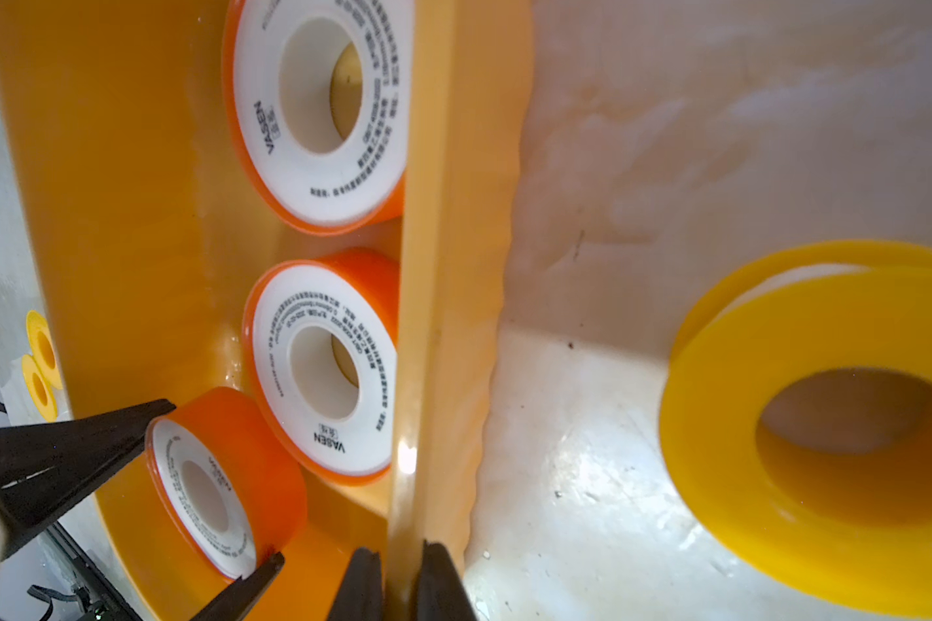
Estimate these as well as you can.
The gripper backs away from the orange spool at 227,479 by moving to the right.
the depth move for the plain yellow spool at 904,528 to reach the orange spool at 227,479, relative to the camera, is farther
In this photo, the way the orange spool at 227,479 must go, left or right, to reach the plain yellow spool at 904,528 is right.
